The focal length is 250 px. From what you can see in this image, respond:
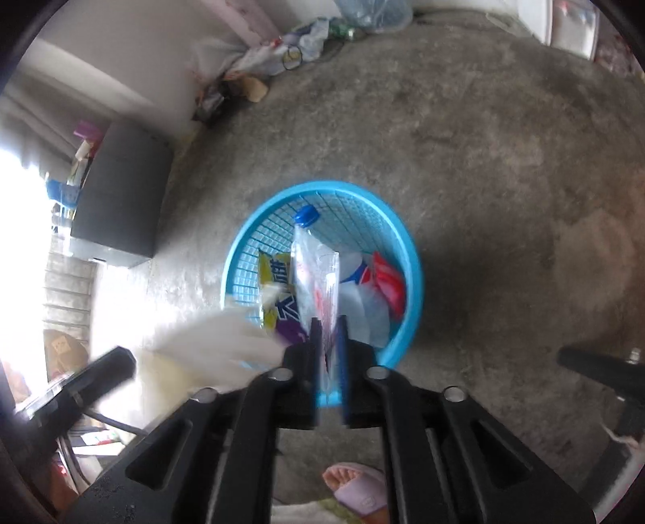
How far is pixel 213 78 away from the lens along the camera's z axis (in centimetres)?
74.9

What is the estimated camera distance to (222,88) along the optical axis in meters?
0.69

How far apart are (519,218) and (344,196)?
336 mm

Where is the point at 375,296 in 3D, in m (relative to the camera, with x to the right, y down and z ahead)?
(0.057, 0.039, 0.314)

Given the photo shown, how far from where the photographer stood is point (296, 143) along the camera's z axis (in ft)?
1.95

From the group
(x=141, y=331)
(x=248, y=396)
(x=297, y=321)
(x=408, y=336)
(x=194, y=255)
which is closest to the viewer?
(x=248, y=396)

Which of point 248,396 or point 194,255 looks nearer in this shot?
point 248,396

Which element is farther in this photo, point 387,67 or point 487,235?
point 387,67

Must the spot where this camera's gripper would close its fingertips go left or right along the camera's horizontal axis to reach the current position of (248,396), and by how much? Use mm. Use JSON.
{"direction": "left", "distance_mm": 26}

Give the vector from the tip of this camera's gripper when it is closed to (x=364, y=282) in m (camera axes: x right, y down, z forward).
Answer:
(0.042, -0.016, 0.183)

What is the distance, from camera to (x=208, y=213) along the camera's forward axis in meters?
0.69

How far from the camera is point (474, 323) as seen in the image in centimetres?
35.3

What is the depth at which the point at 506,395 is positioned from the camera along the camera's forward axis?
300 mm

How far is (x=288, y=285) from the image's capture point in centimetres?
34.6

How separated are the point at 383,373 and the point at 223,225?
66.9cm

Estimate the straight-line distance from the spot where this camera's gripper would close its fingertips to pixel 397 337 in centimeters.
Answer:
9.9

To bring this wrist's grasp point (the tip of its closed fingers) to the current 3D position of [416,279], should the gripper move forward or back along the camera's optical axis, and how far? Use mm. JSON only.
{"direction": "forward", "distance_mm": 80}

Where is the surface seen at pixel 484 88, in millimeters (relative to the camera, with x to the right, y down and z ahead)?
(379, -436, 404)

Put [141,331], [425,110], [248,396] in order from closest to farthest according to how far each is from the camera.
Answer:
[248,396]
[425,110]
[141,331]

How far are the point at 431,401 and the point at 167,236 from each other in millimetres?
986

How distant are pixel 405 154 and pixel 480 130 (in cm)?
18.5

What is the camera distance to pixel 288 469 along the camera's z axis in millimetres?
427

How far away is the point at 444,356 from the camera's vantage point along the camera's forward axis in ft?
1.19

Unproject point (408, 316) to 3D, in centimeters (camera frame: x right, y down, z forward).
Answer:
(6.8, 4.4, 20.5)

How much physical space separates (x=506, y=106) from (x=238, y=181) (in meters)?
0.75

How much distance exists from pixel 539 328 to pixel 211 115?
115.4 cm

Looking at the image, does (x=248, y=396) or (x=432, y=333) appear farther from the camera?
(x=432, y=333)
